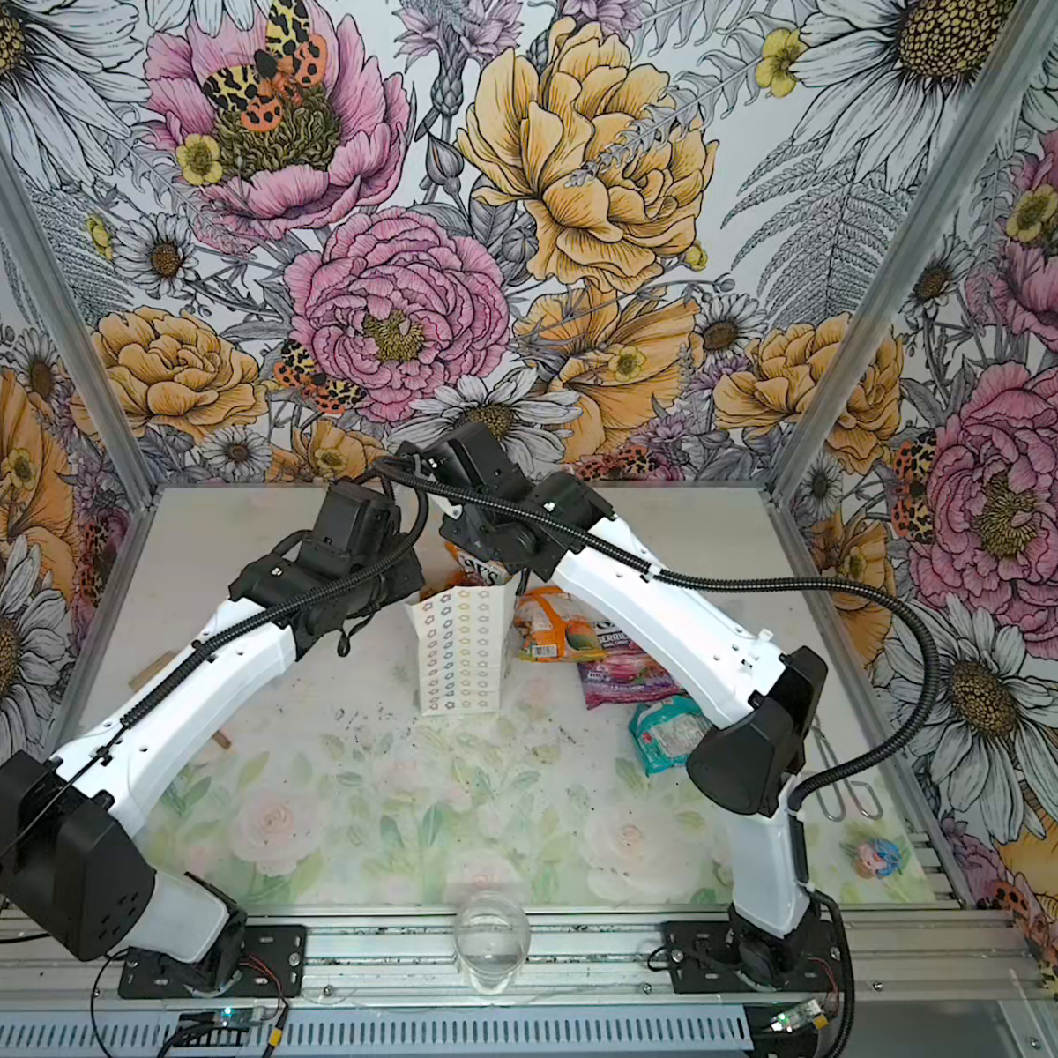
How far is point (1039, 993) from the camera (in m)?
0.749
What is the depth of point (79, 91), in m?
0.791
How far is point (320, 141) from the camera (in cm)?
83.8
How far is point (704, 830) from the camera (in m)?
0.852
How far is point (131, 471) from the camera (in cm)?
120.8
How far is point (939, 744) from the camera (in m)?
0.899
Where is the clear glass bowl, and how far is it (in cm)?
(492, 930), 78.9 cm
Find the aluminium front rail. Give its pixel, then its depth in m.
(614, 985), 0.745 m
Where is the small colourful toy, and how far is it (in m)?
(879, 860), 0.774 m
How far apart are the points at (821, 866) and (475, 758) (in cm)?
44.2
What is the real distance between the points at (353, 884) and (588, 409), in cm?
81.5
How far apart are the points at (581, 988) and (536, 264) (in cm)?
92.2
